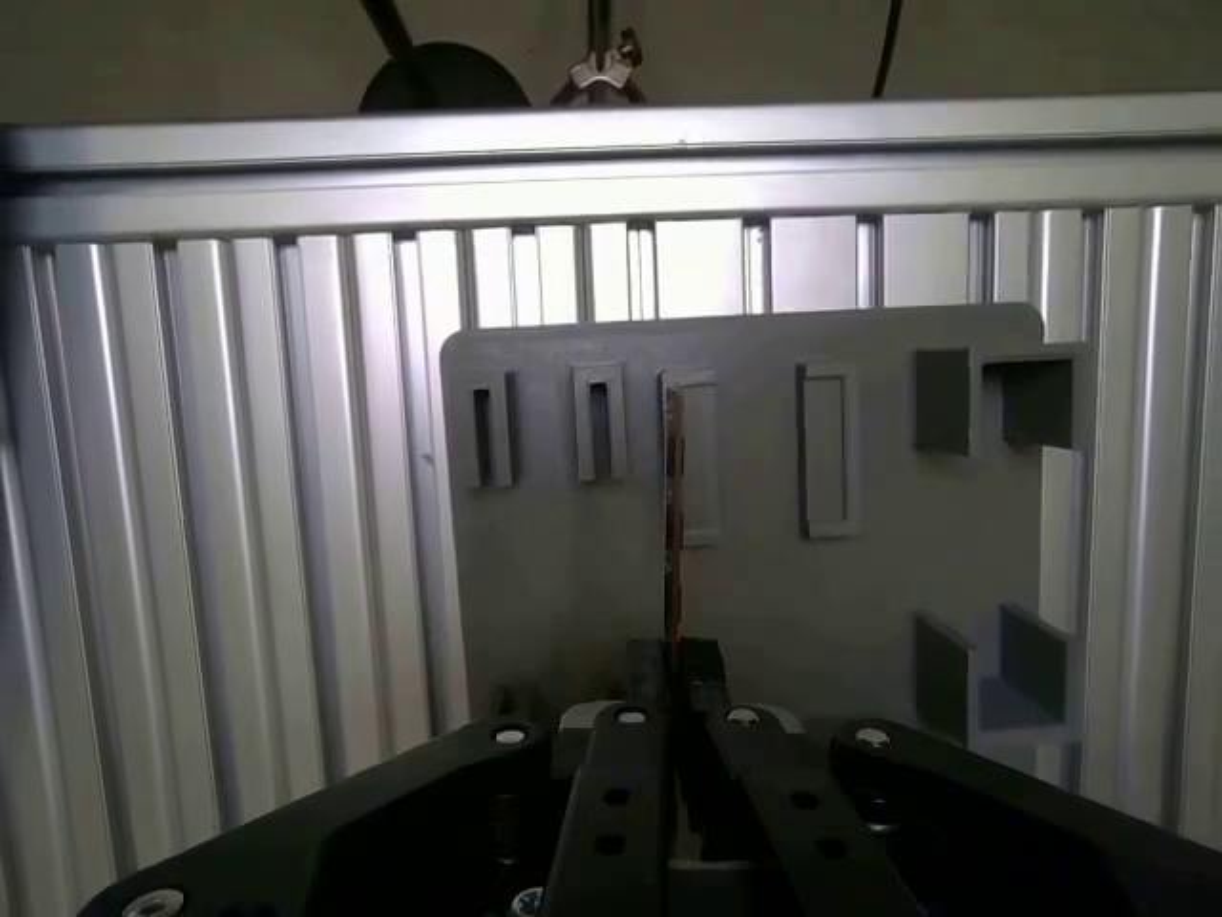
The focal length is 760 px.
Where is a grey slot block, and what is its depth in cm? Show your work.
Pixel: (829, 409)
Endpoints: (829, 363), (829, 537)
Span in the image = 537 - 363 = 174 px
Real span ≈ 5.8 cm
Distance = focal length × real span / span in the image = 760 × 5.8 / 174 = 25.3 cm
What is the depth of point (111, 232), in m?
0.248
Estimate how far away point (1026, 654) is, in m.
0.256
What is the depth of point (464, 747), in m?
0.109
